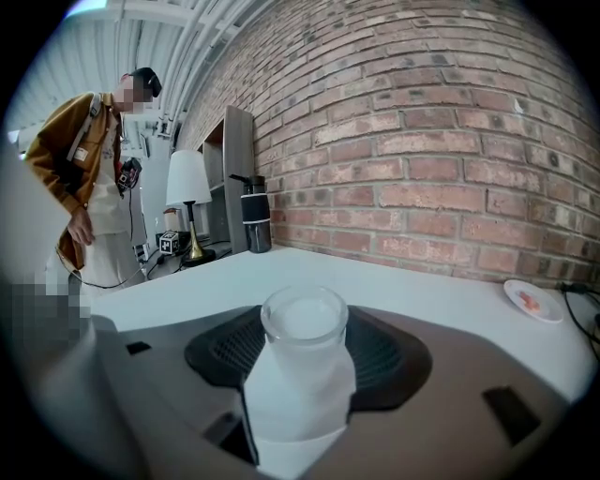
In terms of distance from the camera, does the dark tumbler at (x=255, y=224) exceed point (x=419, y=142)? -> Yes.
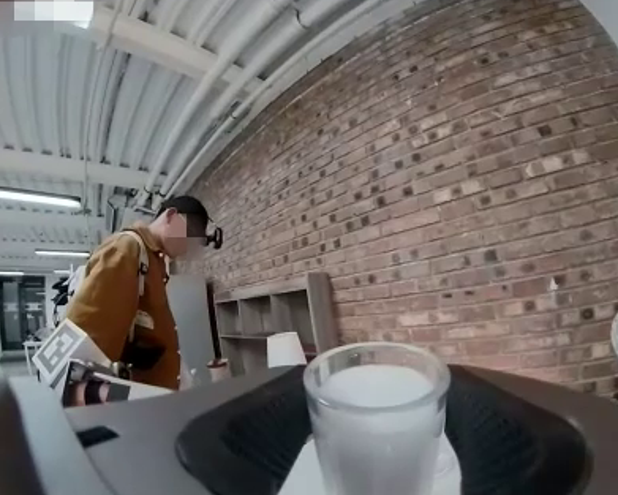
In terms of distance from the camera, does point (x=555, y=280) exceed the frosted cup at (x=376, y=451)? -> Yes.
